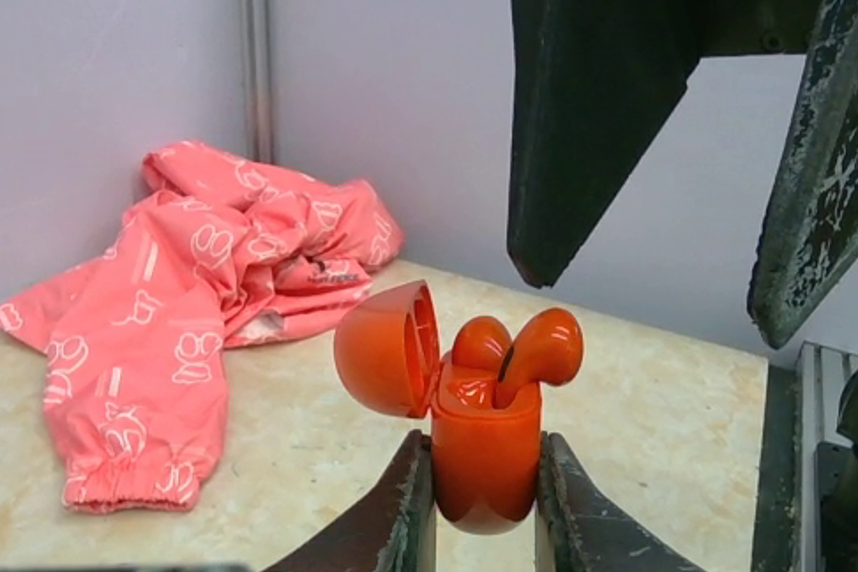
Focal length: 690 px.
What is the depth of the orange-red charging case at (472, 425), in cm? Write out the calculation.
Actual size ≈ 4.8 cm
Edges: (372, 296), (532, 502)
Size in pixels = √((532 − 372)² + (502 − 296)²) = 261 px
Depth = focal length × actual size ÷ size in pixels = 690 × 4.8 ÷ 261 = 12.7 cm
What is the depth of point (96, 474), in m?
0.447
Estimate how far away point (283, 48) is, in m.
0.860
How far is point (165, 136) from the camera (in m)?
0.789
